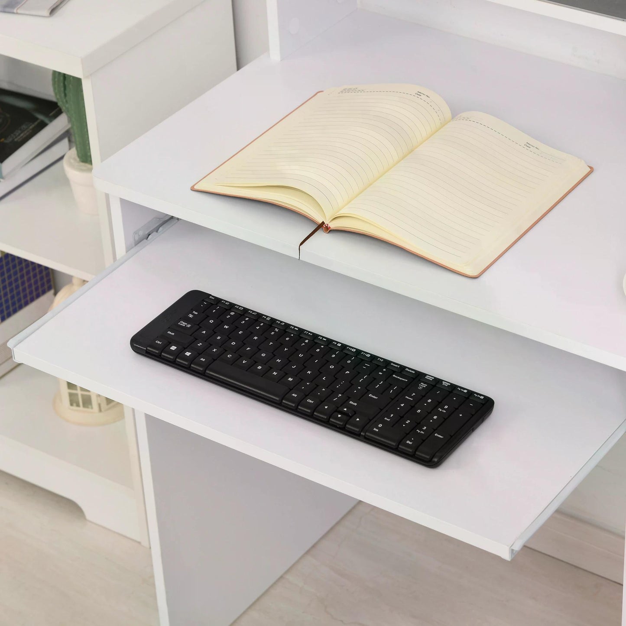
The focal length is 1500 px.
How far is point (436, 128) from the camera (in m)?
1.610
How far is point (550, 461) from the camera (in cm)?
139.3
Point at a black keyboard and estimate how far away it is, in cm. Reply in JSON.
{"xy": [316, 376], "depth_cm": 146.3}
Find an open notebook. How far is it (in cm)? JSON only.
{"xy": [404, 172], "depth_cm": 151.2}
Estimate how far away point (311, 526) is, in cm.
216.7
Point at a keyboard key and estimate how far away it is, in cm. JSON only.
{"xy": [247, 381], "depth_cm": 145.4}
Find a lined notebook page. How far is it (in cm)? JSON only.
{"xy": [335, 144], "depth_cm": 154.1}
